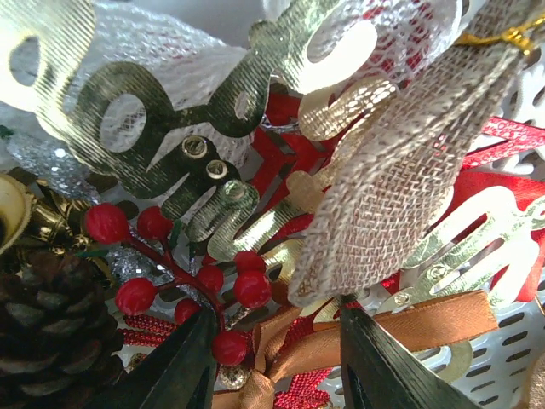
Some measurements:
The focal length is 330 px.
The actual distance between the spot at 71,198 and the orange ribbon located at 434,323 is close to 0.100 metres.
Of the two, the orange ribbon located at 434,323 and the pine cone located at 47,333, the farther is the orange ribbon.
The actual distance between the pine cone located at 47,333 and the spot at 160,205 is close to 0.035 metres.
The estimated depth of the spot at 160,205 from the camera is 0.077 metres.
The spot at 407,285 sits 0.090 metres from the camera.
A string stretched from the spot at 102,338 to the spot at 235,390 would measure 0.043 metres.
